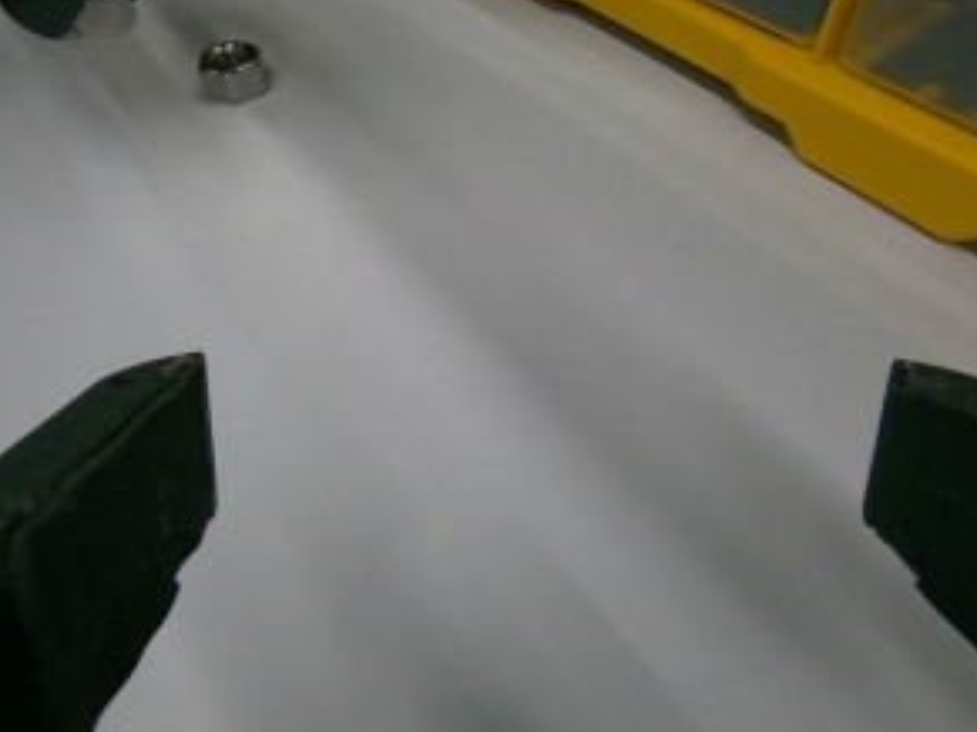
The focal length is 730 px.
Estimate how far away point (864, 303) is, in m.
0.190
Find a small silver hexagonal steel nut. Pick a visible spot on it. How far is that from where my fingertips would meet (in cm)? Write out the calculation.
Where the fingertips would meet: pixel (522, 384), depth ~ 11.2 cm
Small silver hexagonal steel nut: pixel (233, 62), depth ~ 25.2 cm
Forward = object depth - fingertip depth = 25.2 - 11.2 = 14.0 cm
Right of the fingertips ~ -8.9 cm
Down from the fingertips ~ -10.2 cm
Distance = sqrt(forward**2 + right**2 + down**2) = sqrt(14.0**2 + (-8.9)**2 + (-10.2)**2) = 19.5 cm
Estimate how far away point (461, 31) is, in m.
0.281
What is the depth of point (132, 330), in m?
0.194
